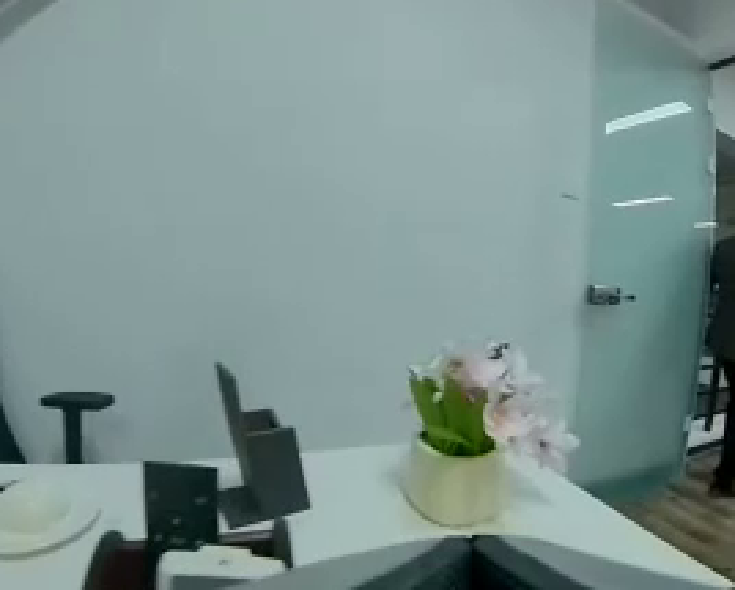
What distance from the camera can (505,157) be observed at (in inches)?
56.73

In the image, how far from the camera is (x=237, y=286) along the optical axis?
1264 mm

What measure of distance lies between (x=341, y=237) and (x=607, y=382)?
1.262m

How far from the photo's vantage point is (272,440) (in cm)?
41.4

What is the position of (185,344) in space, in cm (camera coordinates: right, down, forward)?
(-54.5, 13.8, 123.0)

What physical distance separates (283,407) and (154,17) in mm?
1290

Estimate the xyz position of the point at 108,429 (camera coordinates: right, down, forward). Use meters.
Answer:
(-0.803, 0.382, 1.179)

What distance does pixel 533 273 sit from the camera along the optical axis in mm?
1472

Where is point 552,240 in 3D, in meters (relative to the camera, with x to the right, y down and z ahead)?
(0.705, -0.226, 1.490)

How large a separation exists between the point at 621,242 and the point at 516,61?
872mm

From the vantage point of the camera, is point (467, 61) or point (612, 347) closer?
point (467, 61)

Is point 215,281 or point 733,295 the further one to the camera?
point 733,295

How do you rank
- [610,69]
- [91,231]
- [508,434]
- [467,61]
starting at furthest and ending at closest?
[610,69] > [467,61] > [91,231] > [508,434]

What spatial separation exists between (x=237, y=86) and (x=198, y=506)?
1.328 metres

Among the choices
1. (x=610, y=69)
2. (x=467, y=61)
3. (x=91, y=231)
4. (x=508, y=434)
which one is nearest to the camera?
(x=508, y=434)

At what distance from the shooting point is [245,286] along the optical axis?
4.163 feet

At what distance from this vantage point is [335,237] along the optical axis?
4.340 ft

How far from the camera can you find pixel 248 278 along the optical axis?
1269 mm

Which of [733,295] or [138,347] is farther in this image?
[733,295]

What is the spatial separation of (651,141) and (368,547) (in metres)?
2.039

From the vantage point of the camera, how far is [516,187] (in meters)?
1.453

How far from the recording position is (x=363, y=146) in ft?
4.378

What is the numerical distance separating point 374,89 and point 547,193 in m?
0.741
